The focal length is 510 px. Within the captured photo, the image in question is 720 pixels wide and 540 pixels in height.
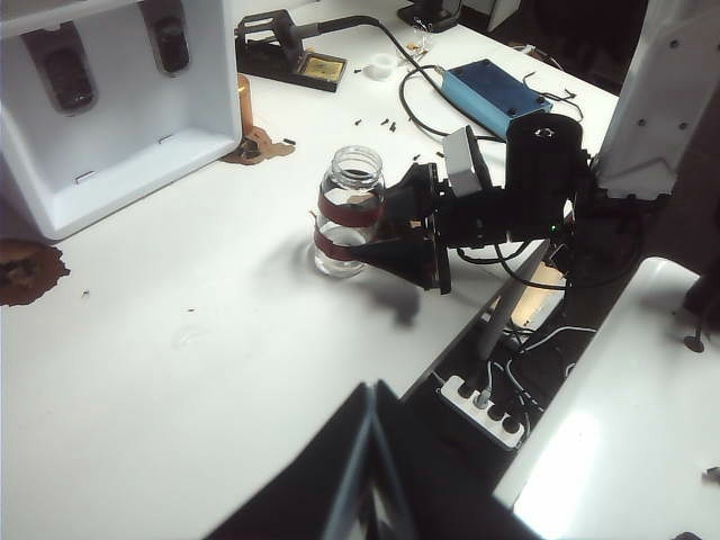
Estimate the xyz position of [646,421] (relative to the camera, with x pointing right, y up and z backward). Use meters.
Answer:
(0.240, -0.130, -0.445)

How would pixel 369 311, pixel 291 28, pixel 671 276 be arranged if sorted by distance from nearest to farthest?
pixel 369 311 → pixel 671 276 → pixel 291 28

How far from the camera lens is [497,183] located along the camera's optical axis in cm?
67.4

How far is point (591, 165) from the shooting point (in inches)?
16.35

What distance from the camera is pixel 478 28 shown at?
2289 millimetres

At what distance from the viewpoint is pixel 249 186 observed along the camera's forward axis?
0.607m

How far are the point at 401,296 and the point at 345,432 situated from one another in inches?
17.59

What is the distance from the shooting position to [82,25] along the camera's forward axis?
1.493 feet

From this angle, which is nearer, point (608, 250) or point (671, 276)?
point (608, 250)

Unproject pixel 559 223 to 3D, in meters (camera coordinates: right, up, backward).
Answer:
(0.161, 0.042, -0.436)

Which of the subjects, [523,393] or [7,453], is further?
[523,393]

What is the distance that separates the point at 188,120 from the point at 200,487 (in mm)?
424

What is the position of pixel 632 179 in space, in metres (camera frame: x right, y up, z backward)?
(0.208, 0.074, -0.407)

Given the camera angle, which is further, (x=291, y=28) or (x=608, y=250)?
(x=291, y=28)

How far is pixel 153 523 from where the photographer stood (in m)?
0.382

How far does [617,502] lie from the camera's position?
0.401 meters

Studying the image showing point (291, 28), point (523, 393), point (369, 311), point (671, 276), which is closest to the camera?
point (369, 311)

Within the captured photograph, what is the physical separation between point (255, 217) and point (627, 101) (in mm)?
380

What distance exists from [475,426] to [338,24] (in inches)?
29.32

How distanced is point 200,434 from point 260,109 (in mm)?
455

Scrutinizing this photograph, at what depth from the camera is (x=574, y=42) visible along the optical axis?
2003mm

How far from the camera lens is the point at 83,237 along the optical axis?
53.6 cm

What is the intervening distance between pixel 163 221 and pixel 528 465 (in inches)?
17.22
